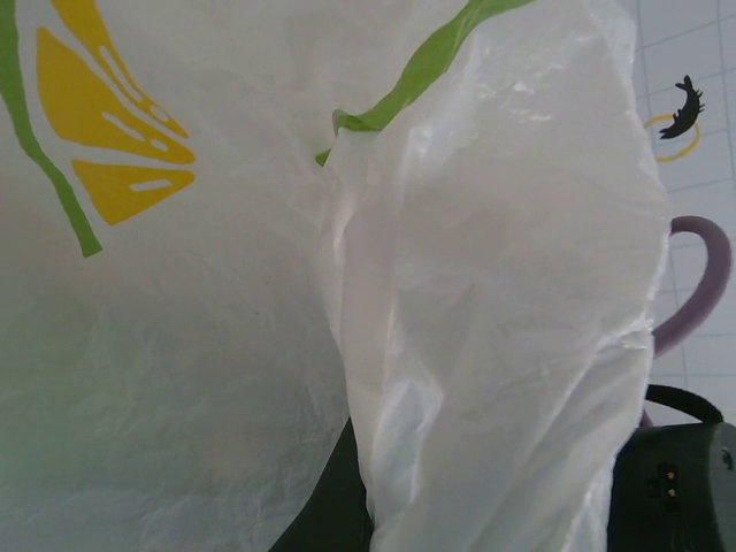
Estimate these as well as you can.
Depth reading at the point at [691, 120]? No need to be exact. roughly 0.62 m
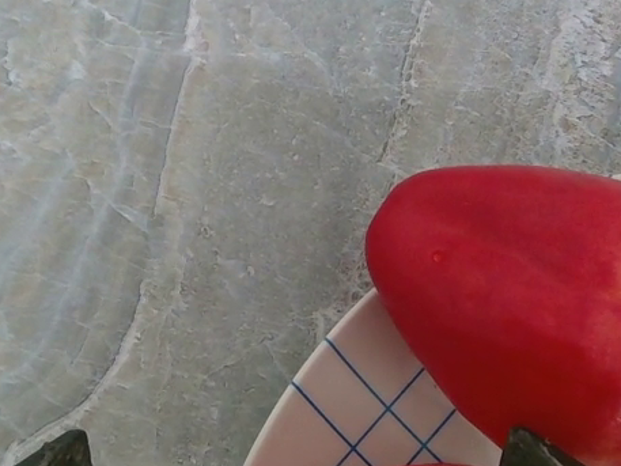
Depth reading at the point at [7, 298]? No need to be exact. roughly 0.13 m
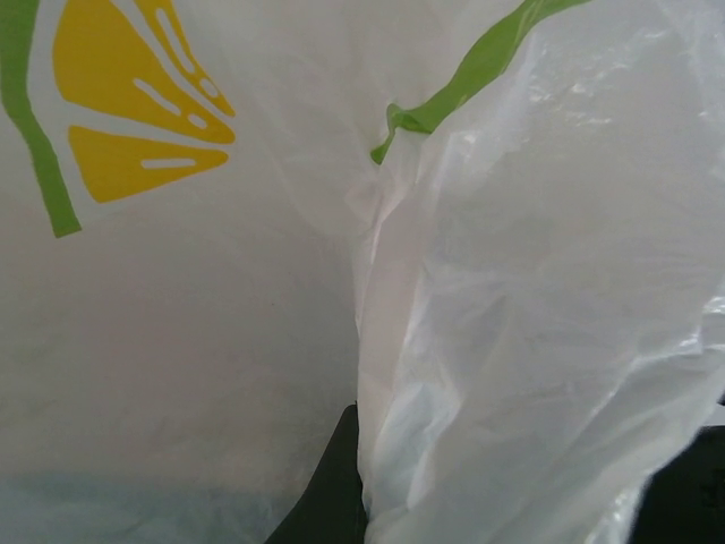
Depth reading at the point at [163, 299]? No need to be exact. roughly 0.18 m
